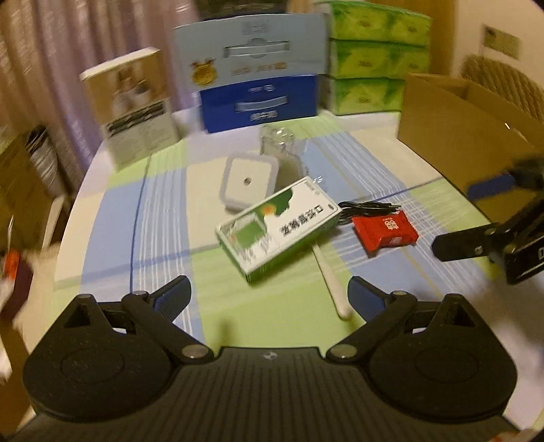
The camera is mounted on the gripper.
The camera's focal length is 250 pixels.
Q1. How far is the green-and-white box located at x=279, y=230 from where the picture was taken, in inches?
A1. 9.1

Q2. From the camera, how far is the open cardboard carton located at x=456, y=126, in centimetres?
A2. 26.8

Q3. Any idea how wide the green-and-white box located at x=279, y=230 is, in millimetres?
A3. 57

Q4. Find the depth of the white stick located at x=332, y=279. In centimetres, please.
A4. 22.5

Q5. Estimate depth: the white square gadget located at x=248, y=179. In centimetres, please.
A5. 27.8

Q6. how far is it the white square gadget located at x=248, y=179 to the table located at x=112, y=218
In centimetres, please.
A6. 20.1

